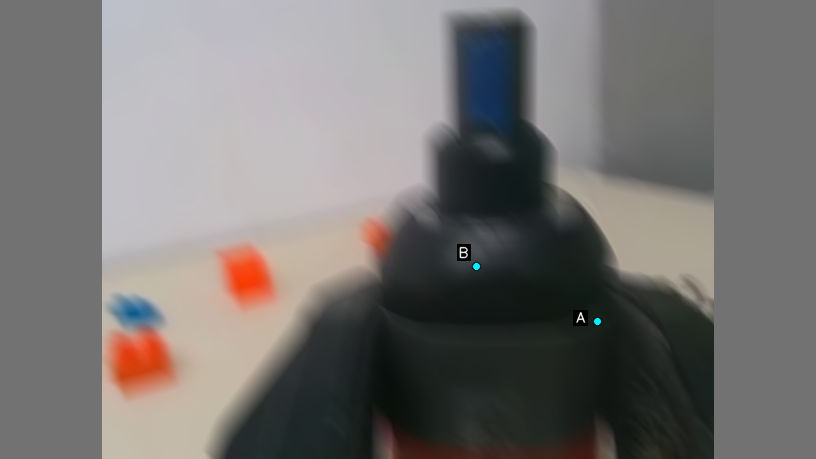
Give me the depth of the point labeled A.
7.9cm
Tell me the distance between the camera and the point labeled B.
7.5cm
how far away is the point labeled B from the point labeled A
1.9cm
